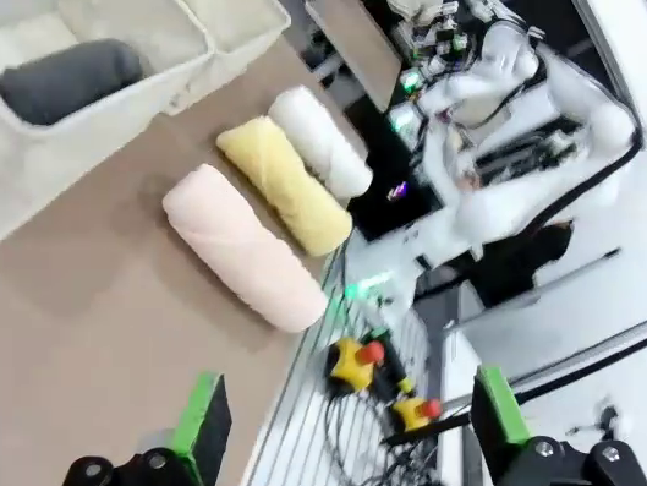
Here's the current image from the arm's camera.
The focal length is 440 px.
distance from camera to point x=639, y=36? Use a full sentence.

The photo places point x=639, y=36 at a depth of 127.3 inches.

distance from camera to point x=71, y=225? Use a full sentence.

The photo places point x=71, y=225 at a depth of 14.2 inches.

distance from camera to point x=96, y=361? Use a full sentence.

The photo places point x=96, y=361 at a depth of 12.8 inches.

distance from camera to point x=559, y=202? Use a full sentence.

The photo places point x=559, y=202 at a depth of 32.2 inches.

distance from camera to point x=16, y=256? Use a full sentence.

The photo places point x=16, y=256 at a depth of 11.9 inches.

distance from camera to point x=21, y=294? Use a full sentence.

The photo places point x=21, y=294 at a depth of 11.6 inches.

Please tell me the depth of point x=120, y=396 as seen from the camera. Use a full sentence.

The camera depth at point x=120, y=396 is 13.0 inches.

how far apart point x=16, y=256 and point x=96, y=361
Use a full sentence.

From point x=16, y=256 to point x=96, y=361 it is 4.3 inches.

